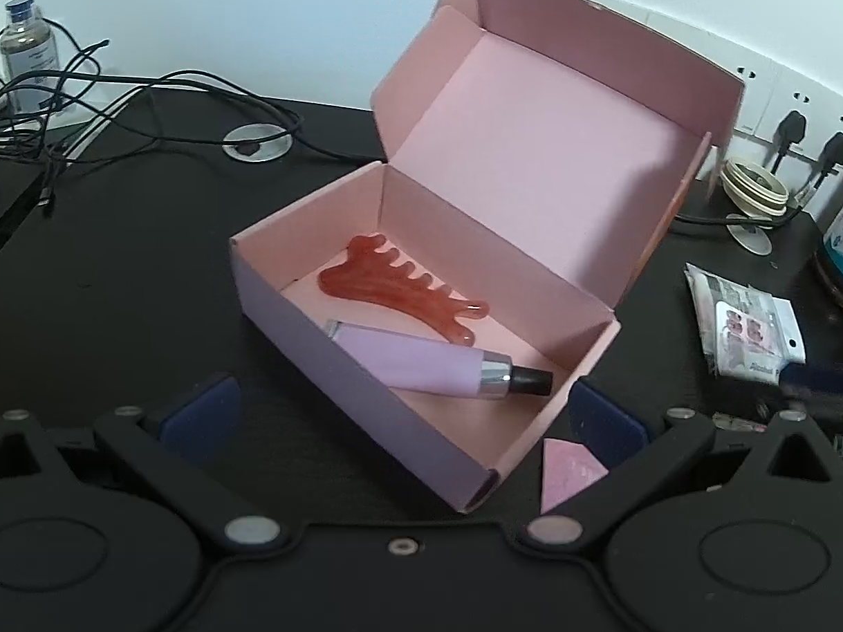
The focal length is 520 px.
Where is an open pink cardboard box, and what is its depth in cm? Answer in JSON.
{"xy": [552, 151], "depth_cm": 29.0}
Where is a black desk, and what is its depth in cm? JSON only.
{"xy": [76, 303], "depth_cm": 28.1}
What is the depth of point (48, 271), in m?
0.295
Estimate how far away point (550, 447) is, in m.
0.259
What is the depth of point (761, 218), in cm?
44.8
